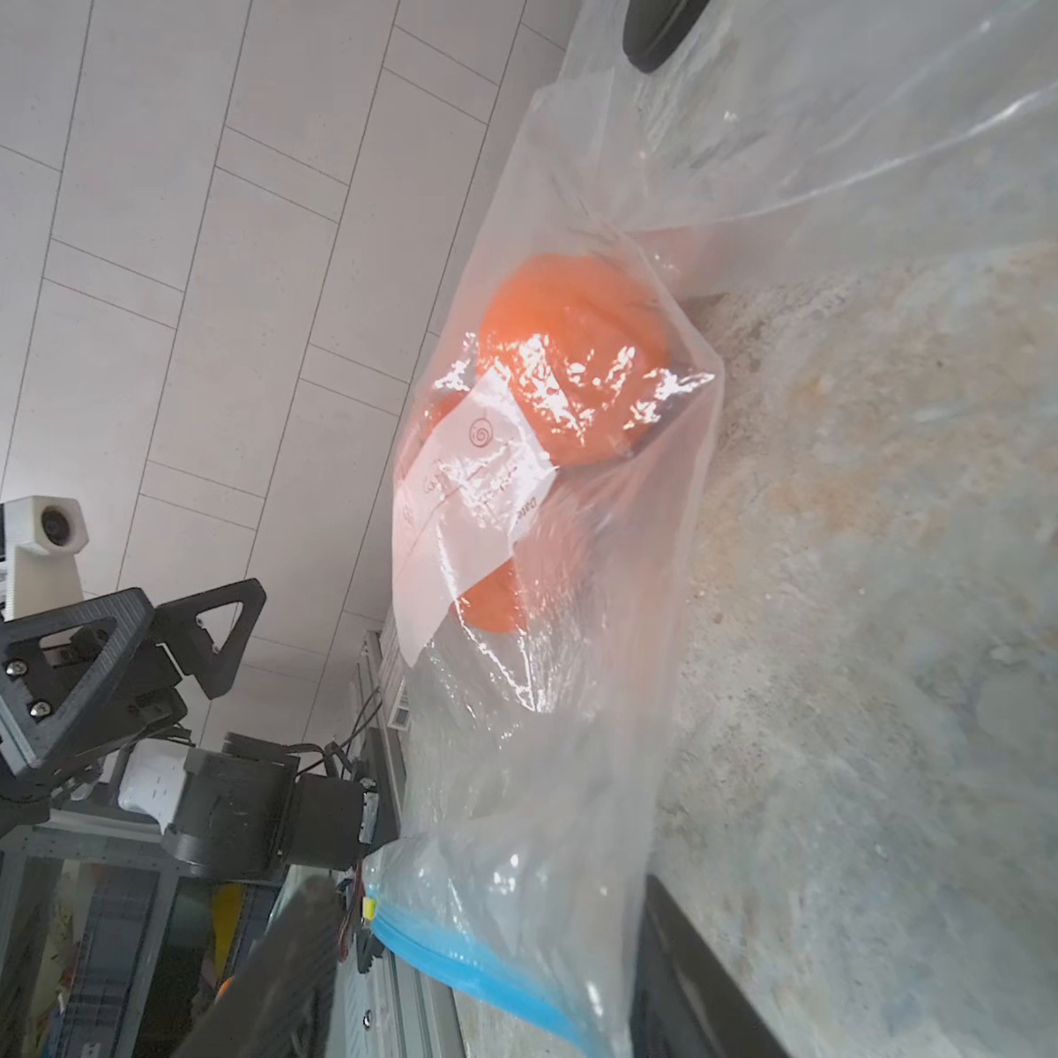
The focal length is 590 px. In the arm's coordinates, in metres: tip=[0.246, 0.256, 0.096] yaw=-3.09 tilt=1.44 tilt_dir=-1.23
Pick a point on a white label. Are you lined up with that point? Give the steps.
White label: at (470, 494)
Going straight down, the gripper lands at: (881, 955)
Gap right in the picture: about -0.054 m
Gap up in the picture: about 0.158 m
Picture right, in the arm's axes = (cos(yaw), sin(yaw)) = (cos(-3.09), sin(-3.09)) = (-0.999, -0.052)
Picture up, in the arm's axes = (-sin(yaw), cos(yaw)) = (0.052, -0.999)
Move = gap right * picture right + gap up * picture up = -0.054 * (-0.999, -0.052) + 0.158 * (0.052, -0.999) = (0.062, -0.155) m
Target = tip + move = (0.246, 0.256) + (0.062, -0.155) = (0.308, 0.101) m
Distance to move = sqrt(0.062^2 + (-0.155)^2) = 0.167 m
Lined up (within 0.02 m)? 0.167 >= 0.02, so no
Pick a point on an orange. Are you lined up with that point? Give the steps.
Orange: at (576, 332)
Going straight down, the gripper lands at: (881, 955)
Gap right in the picture: about 0.014 m (as if seen from straight overhead; perspective puts the point's pixel left of the landing spot)
Gap up in the picture: about 0.177 m
Picture right, in the arm's axes = (cos(yaw), sin(yaw)) = (cos(-3.09), sin(-3.09)) = (-0.999, -0.052)
Picture up, in the arm's axes = (-sin(yaw), cos(yaw)) = (0.052, -0.999)
Move = gap right * picture right + gap up * picture up = 0.014 * (-0.999, -0.052) + 0.177 * (0.052, -0.999) = (-0.005, -0.178) m
Target = tip + move = (0.246, 0.256) + (-0.005, -0.178) = (0.241, 0.078) m
Distance to move = sqrt((-0.005)^2 + (-0.178)^2) = 0.178 m
Lined up (within 0.02 m)? 0.178 >= 0.02, so no
